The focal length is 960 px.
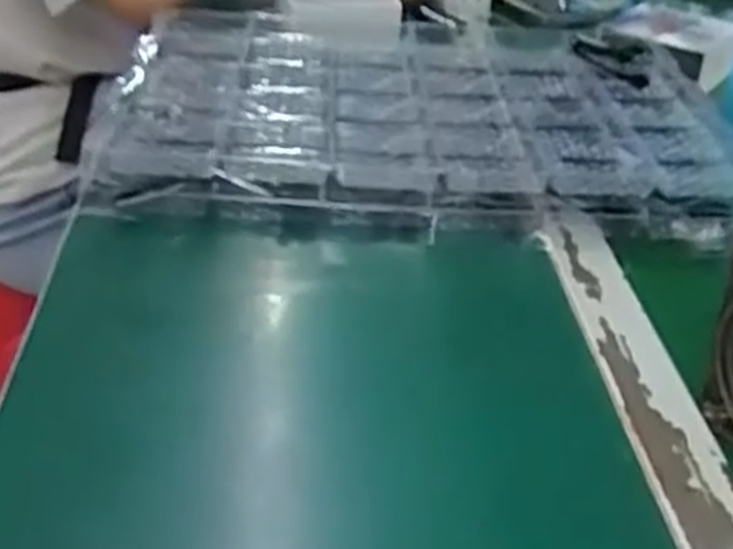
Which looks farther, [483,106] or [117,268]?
[483,106]

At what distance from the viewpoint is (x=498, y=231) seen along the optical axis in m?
0.618

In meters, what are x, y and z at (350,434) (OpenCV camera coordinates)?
(-0.011, 0.106, 0.631)

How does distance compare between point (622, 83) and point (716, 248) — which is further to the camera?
point (622, 83)

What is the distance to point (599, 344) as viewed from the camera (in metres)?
0.519

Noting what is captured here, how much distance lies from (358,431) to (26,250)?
62.7 cm

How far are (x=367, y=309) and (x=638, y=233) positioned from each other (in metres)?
0.181

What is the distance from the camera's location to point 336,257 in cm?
60.8

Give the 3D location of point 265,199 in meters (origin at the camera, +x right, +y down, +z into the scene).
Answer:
(-0.064, -0.048, 0.612)

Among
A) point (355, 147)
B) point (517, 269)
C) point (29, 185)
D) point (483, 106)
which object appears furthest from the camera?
point (29, 185)

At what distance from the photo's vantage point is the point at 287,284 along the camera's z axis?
61.2 centimetres

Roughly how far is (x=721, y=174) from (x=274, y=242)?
0.304 meters

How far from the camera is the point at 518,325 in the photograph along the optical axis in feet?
1.892

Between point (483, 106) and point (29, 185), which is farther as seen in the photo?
point (29, 185)

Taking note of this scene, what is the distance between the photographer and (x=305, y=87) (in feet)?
2.475

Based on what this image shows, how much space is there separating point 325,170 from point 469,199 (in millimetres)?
96

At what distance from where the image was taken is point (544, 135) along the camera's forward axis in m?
0.701

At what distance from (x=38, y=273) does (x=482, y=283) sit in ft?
2.252

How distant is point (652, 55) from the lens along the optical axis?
84.7 cm

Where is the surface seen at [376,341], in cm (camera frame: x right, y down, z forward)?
(0.6, 4.4, 62.1)

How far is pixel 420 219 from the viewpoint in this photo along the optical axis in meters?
0.606

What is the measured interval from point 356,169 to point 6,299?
2.180 ft

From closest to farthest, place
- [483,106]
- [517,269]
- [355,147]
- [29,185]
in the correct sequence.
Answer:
[517,269]
[355,147]
[483,106]
[29,185]
